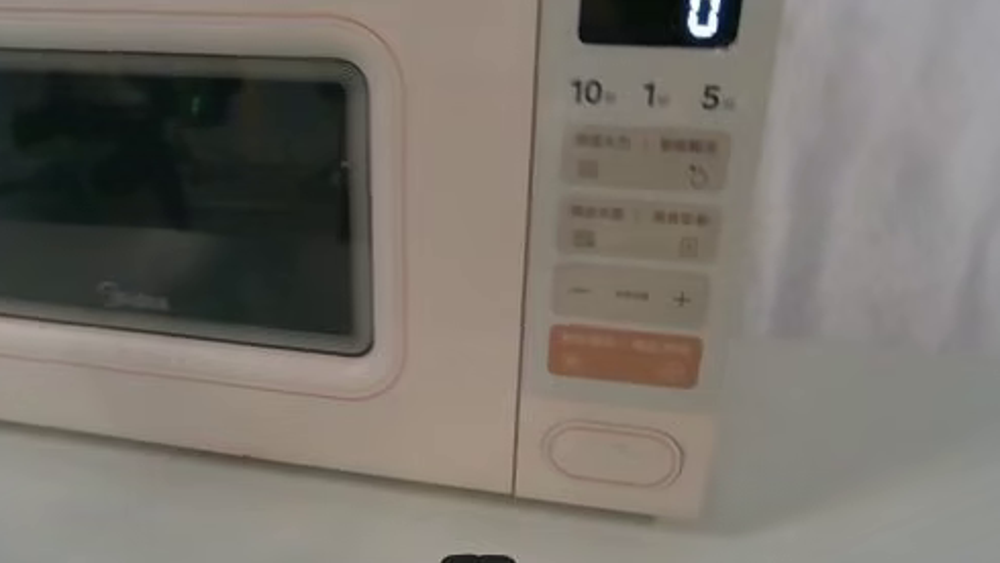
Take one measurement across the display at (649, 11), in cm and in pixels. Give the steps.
Real span ≈ 5.2 cm
Opposite edges: (580, 11), (739, 11)
Apparent span = 739 - 580 = 159 px
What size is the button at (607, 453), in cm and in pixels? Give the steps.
Real span ≈ 5.6 cm
Opposite edges: (547, 447), (683, 462)
Apparent span = √((683 - 547)² + (462 - 447)²) = 137 px
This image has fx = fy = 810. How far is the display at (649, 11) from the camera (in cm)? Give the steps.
Depth = focal length · real span / apparent span = 810 · 5.2 / 159 = 26.5 cm
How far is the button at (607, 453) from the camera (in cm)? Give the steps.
Depth = focal length · real span / apparent span = 810 · 5.6 / 137 = 33.1 cm
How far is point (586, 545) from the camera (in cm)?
34.6
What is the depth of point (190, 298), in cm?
35.9
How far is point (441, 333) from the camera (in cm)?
33.2
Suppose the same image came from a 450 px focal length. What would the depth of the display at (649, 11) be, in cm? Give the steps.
Depth = focal length · real span / apparent span = 450 · 5.2 / 159 = 14.7 cm
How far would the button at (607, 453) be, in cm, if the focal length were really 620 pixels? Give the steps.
Depth = focal length · real span / apparent span = 620 · 5.6 / 137 = 25.3 cm
